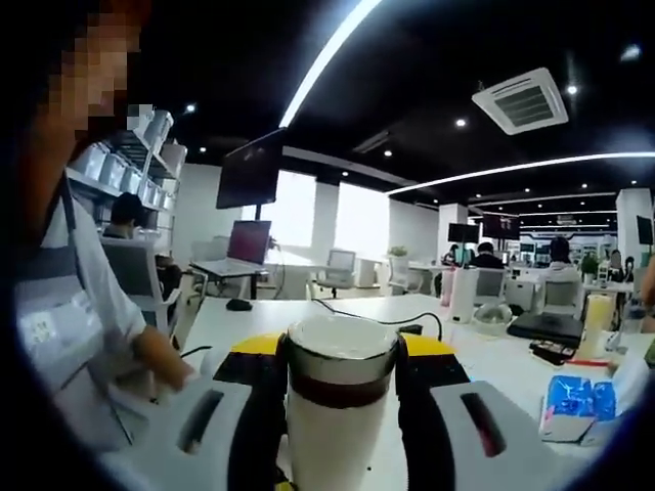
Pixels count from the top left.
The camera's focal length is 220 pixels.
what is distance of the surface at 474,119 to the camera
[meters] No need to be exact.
around 2.32 m

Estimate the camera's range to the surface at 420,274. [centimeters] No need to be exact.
around 359 cm

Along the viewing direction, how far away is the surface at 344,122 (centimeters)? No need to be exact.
around 320 cm

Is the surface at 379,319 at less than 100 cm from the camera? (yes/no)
yes

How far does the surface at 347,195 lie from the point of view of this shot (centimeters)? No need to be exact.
around 551 cm

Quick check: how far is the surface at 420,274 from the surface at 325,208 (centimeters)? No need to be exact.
around 274 cm

